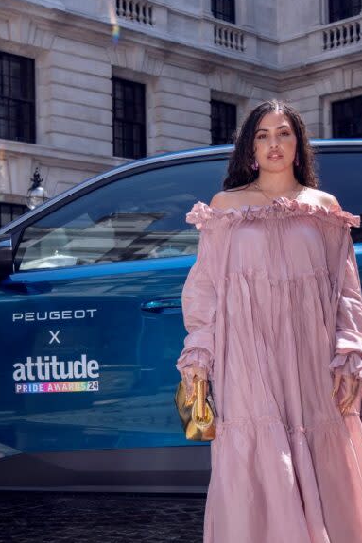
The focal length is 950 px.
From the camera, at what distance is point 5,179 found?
19747 millimetres

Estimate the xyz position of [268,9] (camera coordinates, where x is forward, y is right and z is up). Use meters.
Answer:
(26.28, 2.37, 7.05)

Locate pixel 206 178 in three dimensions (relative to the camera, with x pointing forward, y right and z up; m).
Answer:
(4.07, 0.11, 0.39)

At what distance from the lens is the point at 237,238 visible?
331cm

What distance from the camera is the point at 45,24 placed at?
20.6 meters

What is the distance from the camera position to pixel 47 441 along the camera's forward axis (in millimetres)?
3862

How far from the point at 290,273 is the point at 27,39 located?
18097mm

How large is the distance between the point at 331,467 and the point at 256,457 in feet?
0.90

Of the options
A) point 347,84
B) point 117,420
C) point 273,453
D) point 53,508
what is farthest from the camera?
point 347,84

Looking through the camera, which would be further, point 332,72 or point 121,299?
point 332,72

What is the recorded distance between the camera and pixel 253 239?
3.30m

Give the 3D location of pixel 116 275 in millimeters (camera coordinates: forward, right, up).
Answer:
(3889, -262, -16)

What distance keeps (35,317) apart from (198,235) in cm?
75

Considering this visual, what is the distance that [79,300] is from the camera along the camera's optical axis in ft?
12.8

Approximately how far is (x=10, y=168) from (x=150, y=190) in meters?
16.2

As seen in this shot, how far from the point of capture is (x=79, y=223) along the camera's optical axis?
13.5 ft

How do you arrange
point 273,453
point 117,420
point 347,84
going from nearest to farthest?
point 273,453, point 117,420, point 347,84

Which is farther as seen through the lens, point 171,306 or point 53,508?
point 53,508

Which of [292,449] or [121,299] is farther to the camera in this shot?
[121,299]

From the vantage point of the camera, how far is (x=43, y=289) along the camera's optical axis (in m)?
3.97

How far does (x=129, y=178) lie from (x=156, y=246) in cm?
34

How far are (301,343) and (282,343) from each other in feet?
0.25

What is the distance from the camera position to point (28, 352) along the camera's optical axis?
3.92m
